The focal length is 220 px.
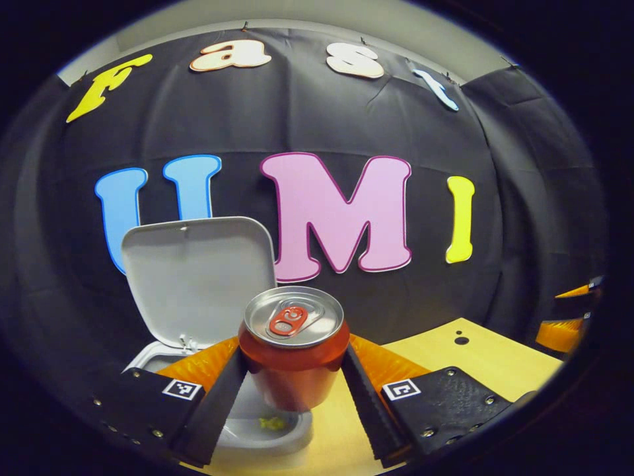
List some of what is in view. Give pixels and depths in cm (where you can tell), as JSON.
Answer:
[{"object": "red pop can", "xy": [293, 324], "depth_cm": 9.8}, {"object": "small yellowish scrap", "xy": [271, 423]}]

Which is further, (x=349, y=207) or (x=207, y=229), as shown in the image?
(x=349, y=207)

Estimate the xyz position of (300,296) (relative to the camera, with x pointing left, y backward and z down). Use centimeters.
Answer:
(0.9, -12.0, 3.9)

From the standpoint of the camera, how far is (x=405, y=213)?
0.496 metres

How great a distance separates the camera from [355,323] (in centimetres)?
52.2

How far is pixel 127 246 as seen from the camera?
179 mm

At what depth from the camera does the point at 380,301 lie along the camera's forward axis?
1.719ft

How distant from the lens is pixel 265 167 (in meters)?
0.425

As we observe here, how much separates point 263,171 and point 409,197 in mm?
361

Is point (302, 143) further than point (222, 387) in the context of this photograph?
Yes

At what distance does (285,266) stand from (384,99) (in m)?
0.587

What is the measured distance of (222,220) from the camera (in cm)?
21.8

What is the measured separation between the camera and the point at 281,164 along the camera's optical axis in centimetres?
43.0

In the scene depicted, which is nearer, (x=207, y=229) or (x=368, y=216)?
(x=207, y=229)

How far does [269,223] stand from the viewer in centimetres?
43.9

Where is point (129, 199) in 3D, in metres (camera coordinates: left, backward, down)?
(0.416, -0.328, -0.103)

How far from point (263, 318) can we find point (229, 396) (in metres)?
0.056

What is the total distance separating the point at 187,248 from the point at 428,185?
1.873 ft
